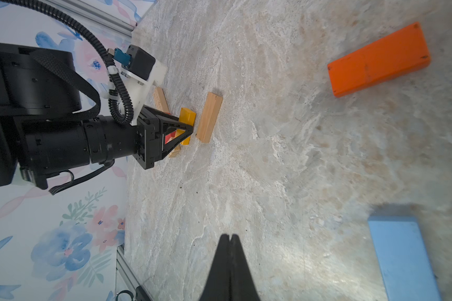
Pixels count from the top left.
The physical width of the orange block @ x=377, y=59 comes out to 1.3 in.
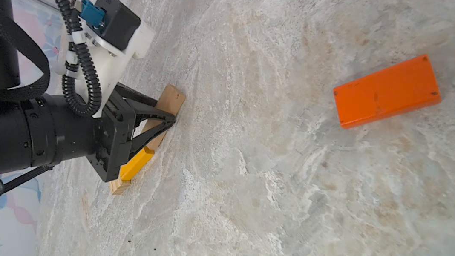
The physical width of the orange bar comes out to 1.2 in.
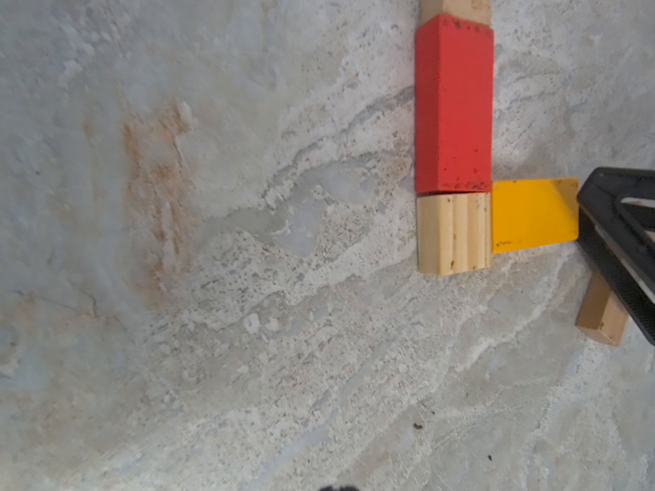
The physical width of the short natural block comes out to 1.3 in.
